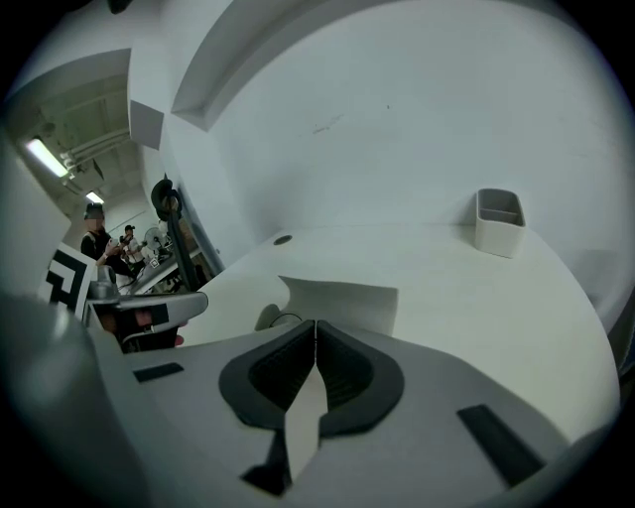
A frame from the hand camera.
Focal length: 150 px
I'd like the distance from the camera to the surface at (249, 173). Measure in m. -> Around 0.500 meters.
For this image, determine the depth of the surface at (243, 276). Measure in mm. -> Roughly 356 millimeters.
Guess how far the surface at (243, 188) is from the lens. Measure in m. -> Somewhere near 0.566 meters.
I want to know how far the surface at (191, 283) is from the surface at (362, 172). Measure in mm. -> Somewhere around 734 millimeters.
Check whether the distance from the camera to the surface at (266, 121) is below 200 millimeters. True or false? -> False.
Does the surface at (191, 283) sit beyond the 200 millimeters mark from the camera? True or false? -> True.
